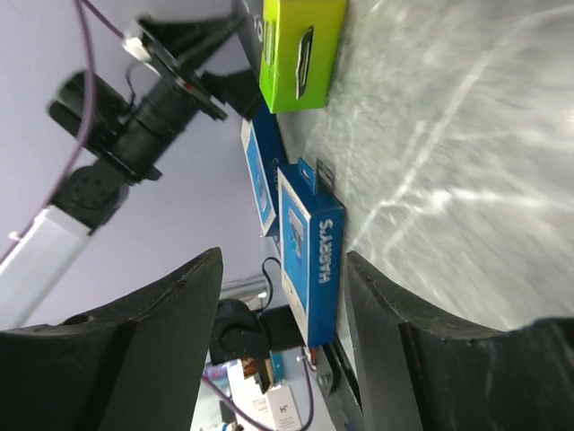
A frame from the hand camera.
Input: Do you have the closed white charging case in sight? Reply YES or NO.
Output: NO
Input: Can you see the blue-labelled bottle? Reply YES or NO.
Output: NO
